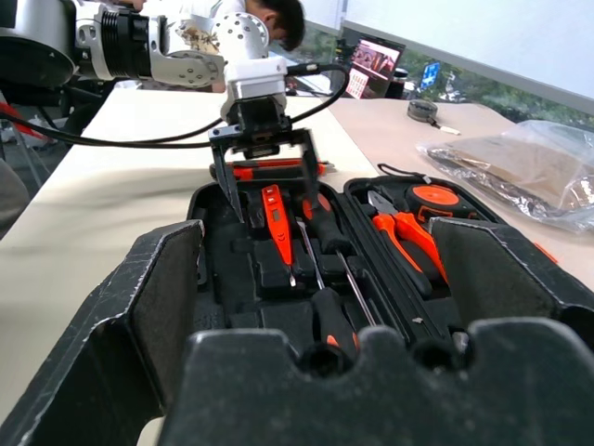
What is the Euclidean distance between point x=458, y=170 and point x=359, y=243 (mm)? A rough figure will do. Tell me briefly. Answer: Around 250 millimetres.
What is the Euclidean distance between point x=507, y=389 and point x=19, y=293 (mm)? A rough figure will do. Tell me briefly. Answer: Around 310 millimetres.
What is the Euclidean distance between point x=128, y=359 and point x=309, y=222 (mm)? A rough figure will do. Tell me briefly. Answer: Around 278 millimetres.
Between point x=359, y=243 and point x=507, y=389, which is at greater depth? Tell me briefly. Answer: Point x=359, y=243 sits farther back.
